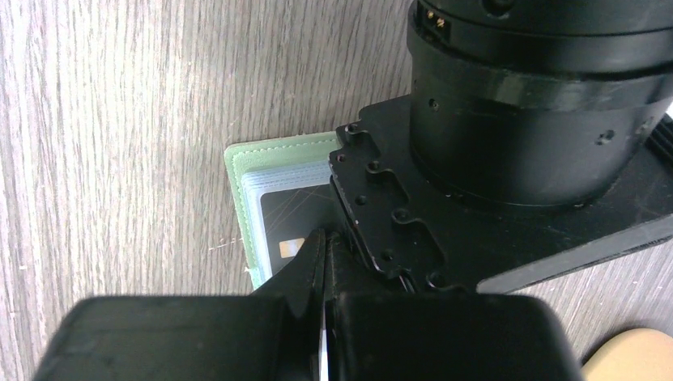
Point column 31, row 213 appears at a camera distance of 132 mm.
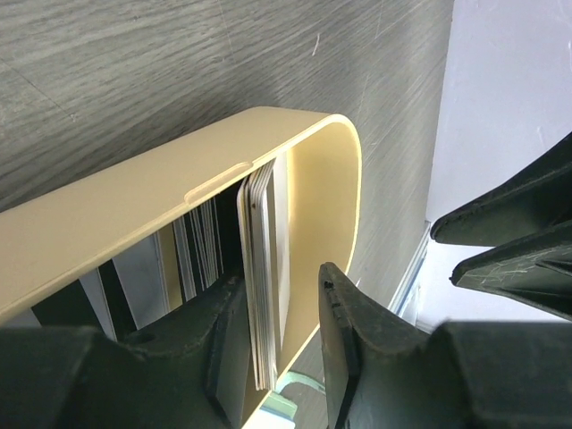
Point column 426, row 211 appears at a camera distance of 639 mm.
